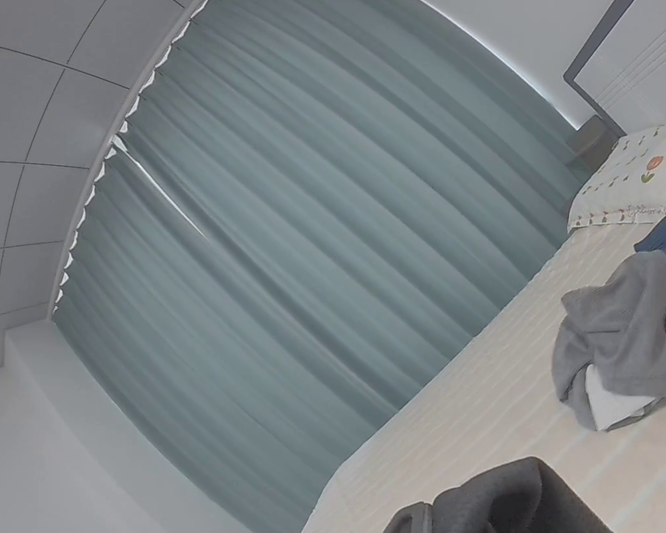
Prompt: Find which of point x=325, y=464 and point x=411, y=421 lies farther from the camera.
Response: Point x=325, y=464

Prompt: Find which of point x=612, y=126 and point x=276, y=507 lies farther from the camera.
Response: Point x=276, y=507

Prompt: Find which of point x=314, y=451 and point x=461, y=254 lies farther from the camera.
Response: Point x=314, y=451

